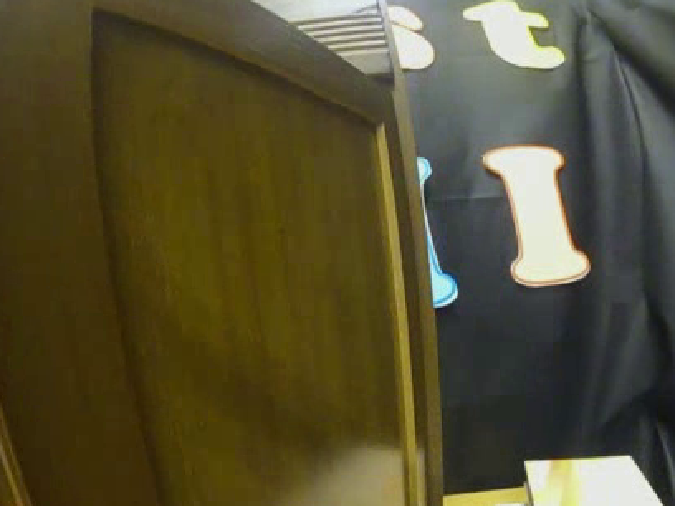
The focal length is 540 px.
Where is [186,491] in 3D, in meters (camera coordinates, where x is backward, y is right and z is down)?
(-0.137, -0.046, 0.079)

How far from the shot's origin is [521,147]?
103.5cm

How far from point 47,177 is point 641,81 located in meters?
1.241

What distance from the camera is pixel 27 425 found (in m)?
0.098

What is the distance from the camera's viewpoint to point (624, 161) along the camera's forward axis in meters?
1.035

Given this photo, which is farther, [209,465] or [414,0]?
[414,0]

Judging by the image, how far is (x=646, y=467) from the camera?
912 millimetres

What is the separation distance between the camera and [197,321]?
0.158 m

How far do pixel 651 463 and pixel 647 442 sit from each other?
5.4 centimetres

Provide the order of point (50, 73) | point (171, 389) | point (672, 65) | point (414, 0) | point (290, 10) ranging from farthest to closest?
1. point (414, 0)
2. point (672, 65)
3. point (290, 10)
4. point (171, 389)
5. point (50, 73)

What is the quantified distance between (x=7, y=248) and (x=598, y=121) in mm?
1220

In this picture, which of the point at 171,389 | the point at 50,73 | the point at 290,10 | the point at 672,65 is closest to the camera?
the point at 50,73

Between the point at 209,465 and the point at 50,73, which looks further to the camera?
the point at 209,465

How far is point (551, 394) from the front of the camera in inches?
38.18

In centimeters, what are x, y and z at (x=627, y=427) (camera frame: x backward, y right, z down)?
(-95.8, 63.2, 37.9)

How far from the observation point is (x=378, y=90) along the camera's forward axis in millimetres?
317

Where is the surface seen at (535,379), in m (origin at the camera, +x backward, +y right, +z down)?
(-0.968, 0.394, 0.264)

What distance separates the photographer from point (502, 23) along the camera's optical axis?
3.712 feet

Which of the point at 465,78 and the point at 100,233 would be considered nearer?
the point at 100,233

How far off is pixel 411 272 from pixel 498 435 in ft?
2.588

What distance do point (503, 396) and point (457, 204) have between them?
16.95 inches

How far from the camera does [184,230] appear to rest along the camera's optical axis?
0.157 m

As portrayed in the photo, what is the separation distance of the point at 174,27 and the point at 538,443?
1.063m
